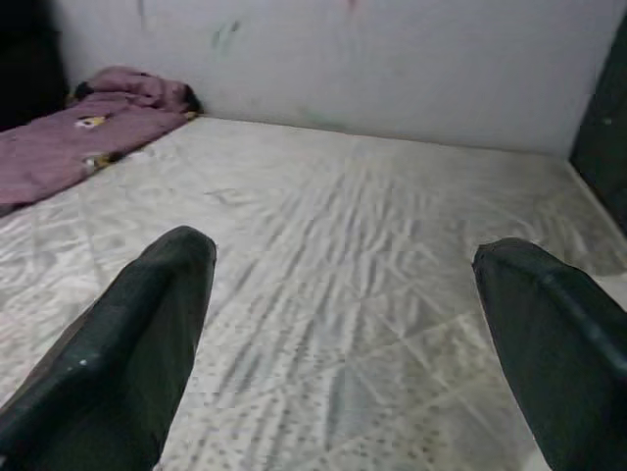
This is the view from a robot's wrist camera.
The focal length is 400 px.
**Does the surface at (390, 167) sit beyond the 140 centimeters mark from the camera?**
no

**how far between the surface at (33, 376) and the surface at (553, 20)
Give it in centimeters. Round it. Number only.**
129

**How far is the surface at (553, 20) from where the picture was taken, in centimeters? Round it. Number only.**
102

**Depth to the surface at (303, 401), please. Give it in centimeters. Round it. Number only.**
49

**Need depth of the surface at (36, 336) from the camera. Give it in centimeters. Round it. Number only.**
57

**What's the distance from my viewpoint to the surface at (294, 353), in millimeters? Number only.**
556

